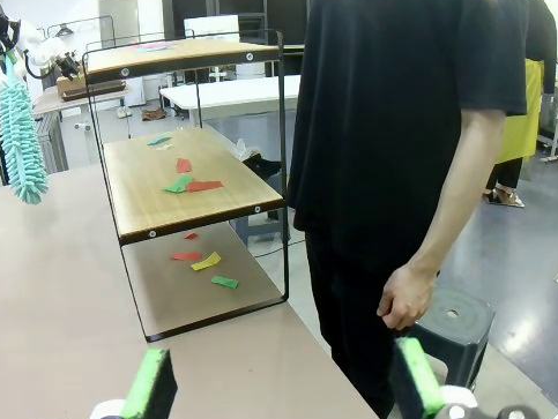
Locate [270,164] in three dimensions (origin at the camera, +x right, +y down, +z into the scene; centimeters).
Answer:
(-4.6, -25.9, 238.1)

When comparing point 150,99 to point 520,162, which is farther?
point 150,99

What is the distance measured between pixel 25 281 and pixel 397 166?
0.655 meters

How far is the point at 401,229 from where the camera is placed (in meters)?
0.669

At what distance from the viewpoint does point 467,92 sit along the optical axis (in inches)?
20.42

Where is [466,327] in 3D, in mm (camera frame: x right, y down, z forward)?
(552, 339, 1103)

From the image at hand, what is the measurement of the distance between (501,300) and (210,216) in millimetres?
1788

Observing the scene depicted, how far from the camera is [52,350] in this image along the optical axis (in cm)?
48.5

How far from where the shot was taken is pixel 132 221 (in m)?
0.468

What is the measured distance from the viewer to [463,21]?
1.607 ft

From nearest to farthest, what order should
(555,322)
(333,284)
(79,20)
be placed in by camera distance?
(333,284) < (555,322) < (79,20)

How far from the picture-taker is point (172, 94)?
210.6 centimetres

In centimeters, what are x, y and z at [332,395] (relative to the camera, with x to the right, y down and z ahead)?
(6.0, 20.6, 42.8)

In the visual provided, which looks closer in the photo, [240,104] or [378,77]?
[378,77]

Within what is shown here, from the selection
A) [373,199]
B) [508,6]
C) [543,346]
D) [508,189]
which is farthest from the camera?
[508,189]

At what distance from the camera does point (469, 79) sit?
509mm

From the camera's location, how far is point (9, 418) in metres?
0.374

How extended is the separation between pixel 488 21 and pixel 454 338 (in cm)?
88.0

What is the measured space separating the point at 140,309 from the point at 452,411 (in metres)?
0.544

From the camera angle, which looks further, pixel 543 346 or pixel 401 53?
pixel 543 346

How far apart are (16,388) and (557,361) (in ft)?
5.998

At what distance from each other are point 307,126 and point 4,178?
2.379m

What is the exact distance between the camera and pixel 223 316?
54.8 centimetres
